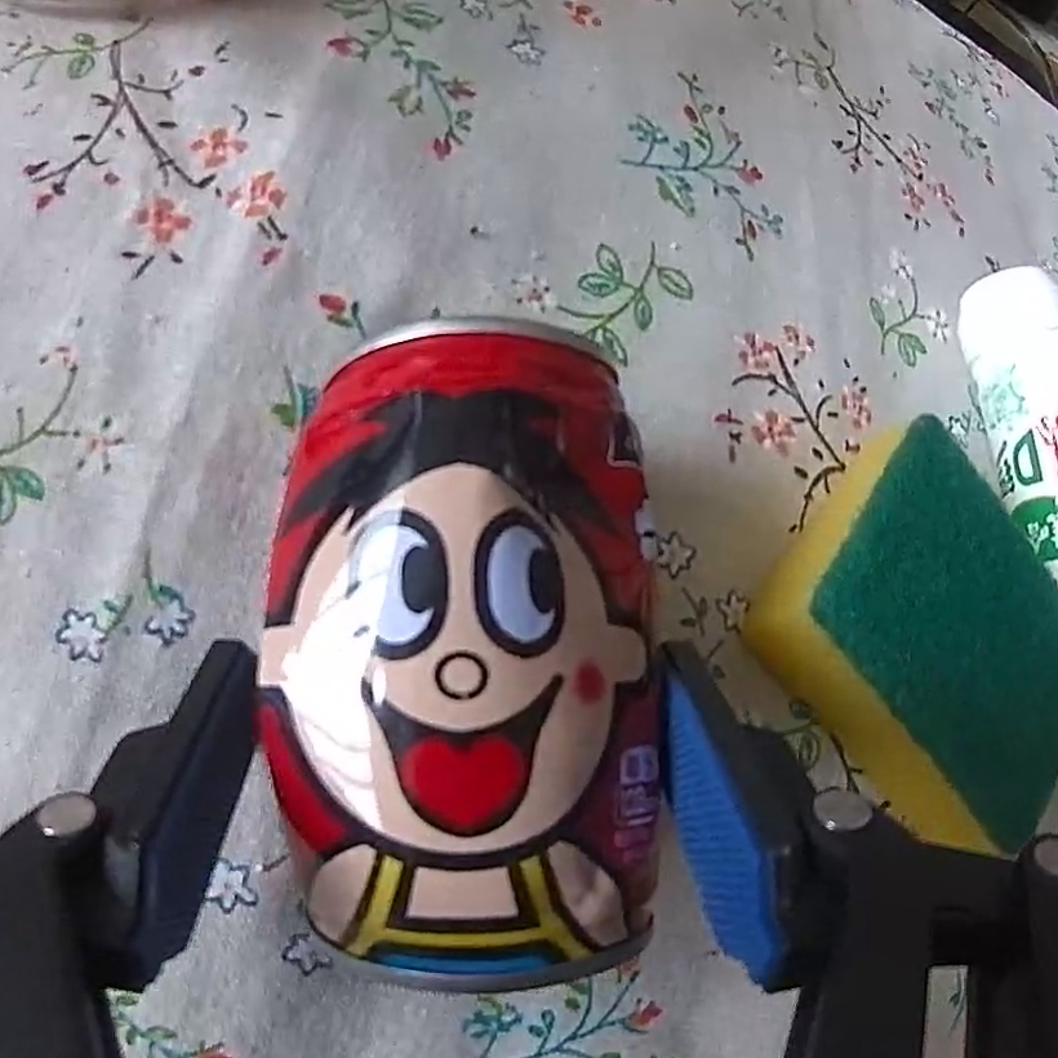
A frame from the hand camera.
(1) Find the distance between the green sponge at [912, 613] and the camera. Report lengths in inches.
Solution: 5.1 in
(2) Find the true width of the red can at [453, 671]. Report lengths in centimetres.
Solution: 5.1 cm
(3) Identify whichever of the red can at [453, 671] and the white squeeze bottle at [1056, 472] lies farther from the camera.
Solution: the white squeeze bottle
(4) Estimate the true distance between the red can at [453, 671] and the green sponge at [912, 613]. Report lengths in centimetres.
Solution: 9.7 cm
